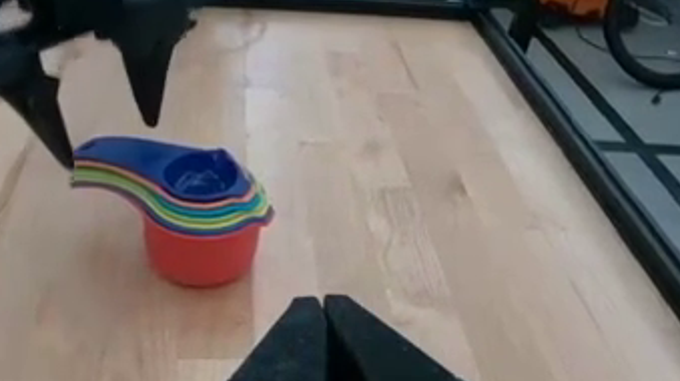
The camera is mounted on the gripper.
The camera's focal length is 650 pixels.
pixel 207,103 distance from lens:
0.62 metres
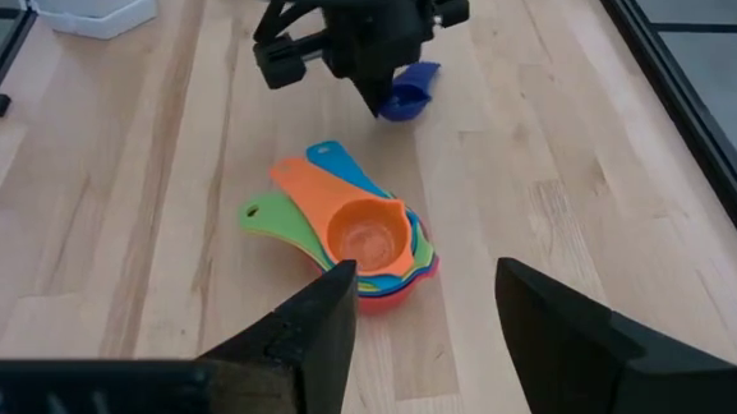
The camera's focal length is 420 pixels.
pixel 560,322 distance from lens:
0.07 metres
